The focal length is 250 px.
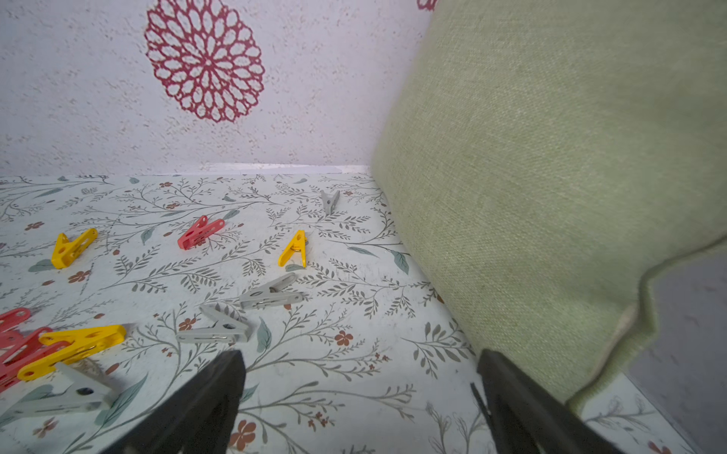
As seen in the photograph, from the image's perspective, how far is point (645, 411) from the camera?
0.189m

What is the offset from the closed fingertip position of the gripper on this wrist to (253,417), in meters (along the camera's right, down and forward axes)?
(-0.074, 0.075, 0.080)

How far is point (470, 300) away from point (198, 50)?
503mm

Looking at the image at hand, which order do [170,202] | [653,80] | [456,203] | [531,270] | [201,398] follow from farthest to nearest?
1. [170,202]
2. [456,203]
3. [531,270]
4. [653,80]
5. [201,398]

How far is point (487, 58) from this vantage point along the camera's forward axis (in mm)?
215

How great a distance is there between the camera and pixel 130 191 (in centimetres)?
39.6

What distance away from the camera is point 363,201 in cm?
41.2

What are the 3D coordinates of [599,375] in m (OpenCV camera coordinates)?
(0.154, 0.092, 0.163)

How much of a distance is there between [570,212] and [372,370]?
0.566 ft

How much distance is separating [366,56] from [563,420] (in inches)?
19.61

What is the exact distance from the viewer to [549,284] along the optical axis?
0.561 feet

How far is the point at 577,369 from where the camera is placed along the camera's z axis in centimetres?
16.5

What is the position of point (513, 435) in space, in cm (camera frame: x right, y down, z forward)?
(4.9, 6.4, 8.1)

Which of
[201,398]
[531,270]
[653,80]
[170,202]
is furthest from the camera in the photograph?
[170,202]

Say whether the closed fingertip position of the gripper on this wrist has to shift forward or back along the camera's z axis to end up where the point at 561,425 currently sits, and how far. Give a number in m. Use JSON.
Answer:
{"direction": "back", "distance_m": 0.032}

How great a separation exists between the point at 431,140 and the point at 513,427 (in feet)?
0.752

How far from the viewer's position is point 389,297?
26.3 cm

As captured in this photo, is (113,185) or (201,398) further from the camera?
(113,185)

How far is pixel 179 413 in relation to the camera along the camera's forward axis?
6.8 centimetres

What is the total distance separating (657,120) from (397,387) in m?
0.219

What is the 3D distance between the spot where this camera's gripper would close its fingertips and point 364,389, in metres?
0.119

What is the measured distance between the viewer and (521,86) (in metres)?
0.183

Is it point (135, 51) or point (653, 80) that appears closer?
point (653, 80)

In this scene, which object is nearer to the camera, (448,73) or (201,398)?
(201,398)

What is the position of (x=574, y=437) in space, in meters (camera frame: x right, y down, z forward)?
(0.051, 0.048, 0.060)

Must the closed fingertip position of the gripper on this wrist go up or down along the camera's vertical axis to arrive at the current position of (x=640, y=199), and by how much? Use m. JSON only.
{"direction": "up", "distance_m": 0.062}

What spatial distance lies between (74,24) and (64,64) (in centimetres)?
5.8
